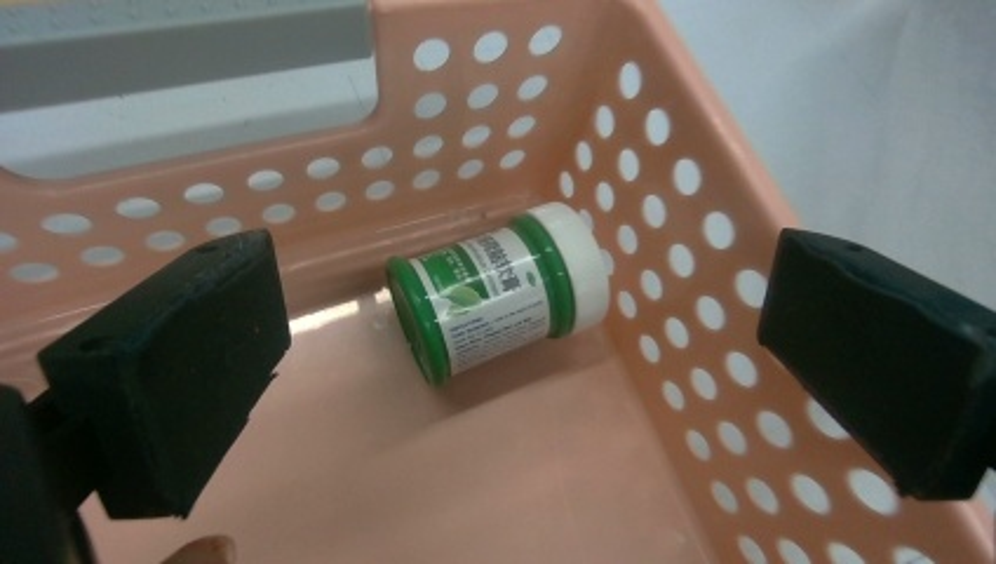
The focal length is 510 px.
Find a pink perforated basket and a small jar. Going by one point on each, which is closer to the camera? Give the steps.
Pink perforated basket: at (630, 445), depth ≈ 16.2 cm
Small jar: at (506, 287), depth ≈ 13.6 cm
Compare the depths: 13.6 < 16.2
Answer: small jar
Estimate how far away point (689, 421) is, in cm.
14.6
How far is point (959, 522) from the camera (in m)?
0.086
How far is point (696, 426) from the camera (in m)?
0.144
